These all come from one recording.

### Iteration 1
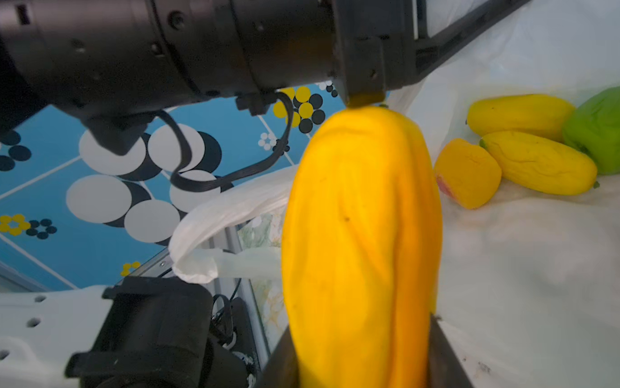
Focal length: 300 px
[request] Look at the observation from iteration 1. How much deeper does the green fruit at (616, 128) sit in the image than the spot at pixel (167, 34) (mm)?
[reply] 116 millimeters behind.

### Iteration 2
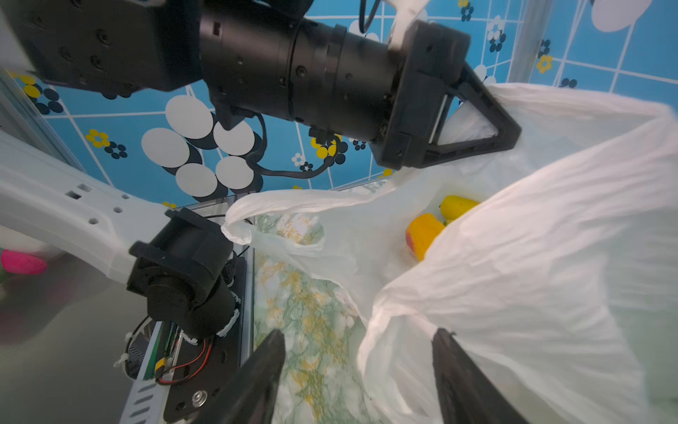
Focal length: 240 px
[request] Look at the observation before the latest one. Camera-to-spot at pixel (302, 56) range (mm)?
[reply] About 114 millimeters from the camera.
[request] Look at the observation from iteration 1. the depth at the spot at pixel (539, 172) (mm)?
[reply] Roughly 263 millimeters.
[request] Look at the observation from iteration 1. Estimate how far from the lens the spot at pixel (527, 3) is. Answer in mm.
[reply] Estimated at 110 millimeters.
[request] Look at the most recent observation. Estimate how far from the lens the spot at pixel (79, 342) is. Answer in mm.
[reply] About 319 millimeters.
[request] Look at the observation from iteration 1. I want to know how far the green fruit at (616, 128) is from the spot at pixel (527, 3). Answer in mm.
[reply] Around 211 millimeters, point to point.
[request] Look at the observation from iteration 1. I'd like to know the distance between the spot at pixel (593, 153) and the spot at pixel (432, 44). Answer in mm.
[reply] Close to 252 millimeters.
